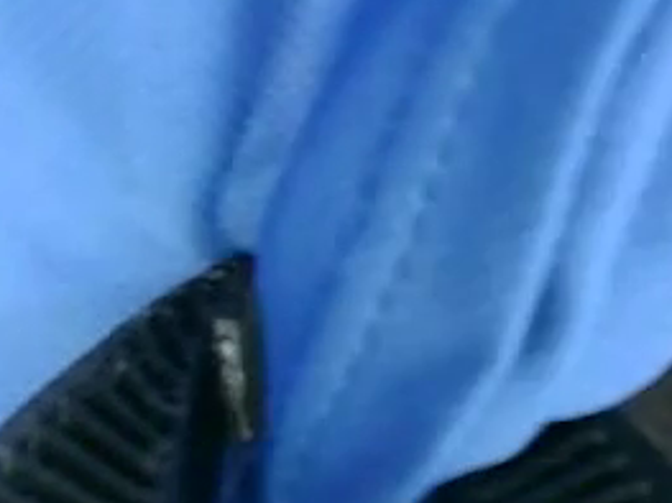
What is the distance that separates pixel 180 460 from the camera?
3.96 inches

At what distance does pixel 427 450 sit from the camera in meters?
0.100

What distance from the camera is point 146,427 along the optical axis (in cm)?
10.2

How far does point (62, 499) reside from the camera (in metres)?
0.095

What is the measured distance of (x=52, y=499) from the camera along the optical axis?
95 mm

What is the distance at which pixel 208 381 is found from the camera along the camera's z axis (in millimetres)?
111

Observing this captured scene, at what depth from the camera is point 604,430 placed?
0.102 metres

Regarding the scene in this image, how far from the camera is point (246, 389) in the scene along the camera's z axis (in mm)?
114
